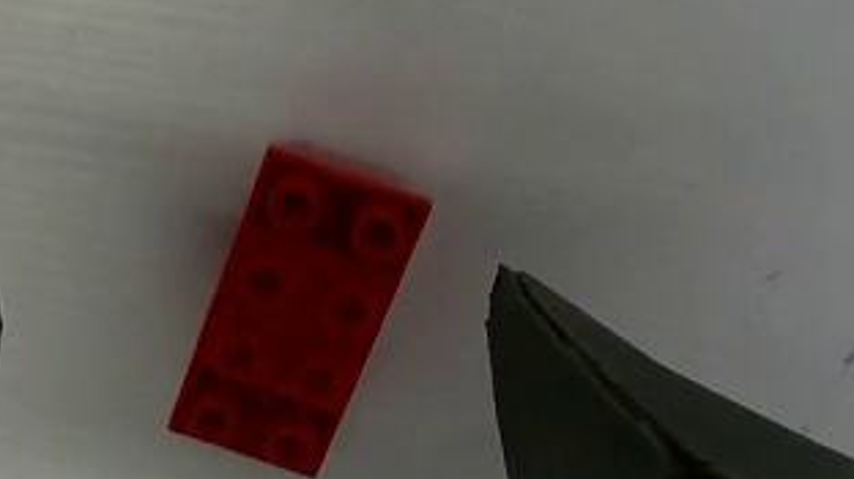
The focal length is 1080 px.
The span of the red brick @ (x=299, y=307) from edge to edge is 3 cm.
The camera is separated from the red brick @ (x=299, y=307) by 20 cm.
